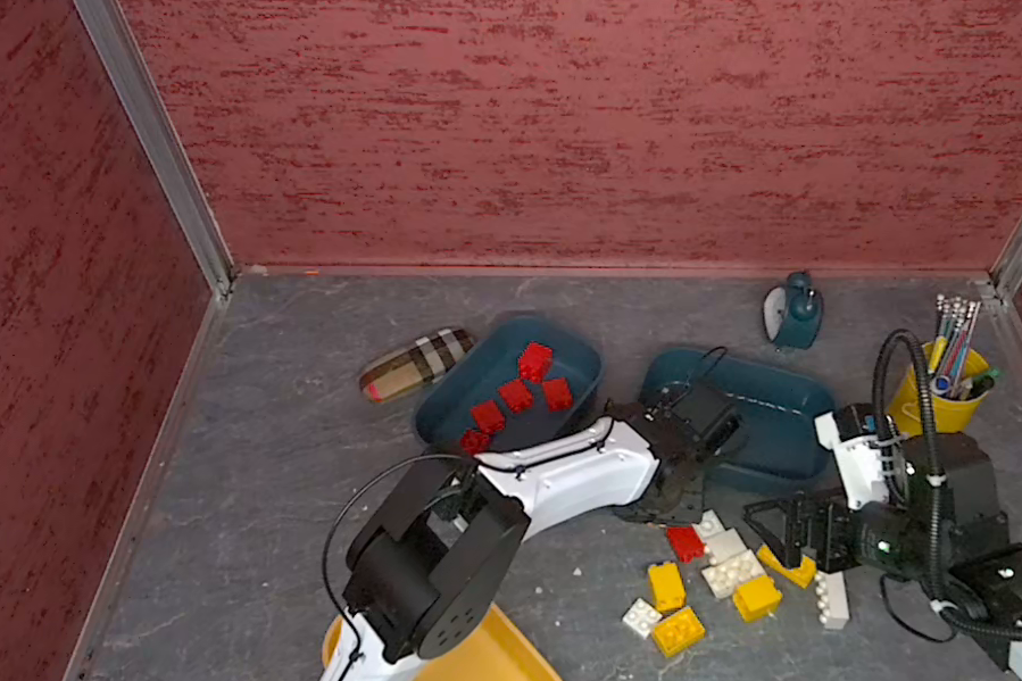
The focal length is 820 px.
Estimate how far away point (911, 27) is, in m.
0.980
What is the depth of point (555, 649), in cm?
87.8
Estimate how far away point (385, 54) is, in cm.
99.8
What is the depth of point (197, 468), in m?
1.032
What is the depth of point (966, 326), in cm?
97.9
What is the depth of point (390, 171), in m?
1.137
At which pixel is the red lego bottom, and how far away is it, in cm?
(536, 360), 109.8 cm
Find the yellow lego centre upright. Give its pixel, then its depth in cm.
(666, 586), 90.0 cm
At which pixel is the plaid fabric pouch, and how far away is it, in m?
(414, 364), 1.096 m
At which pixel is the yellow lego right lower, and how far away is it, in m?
(758, 597), 0.899 m
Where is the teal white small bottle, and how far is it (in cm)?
(792, 312), 110.3 cm
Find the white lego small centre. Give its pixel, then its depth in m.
(641, 616), 0.895 m
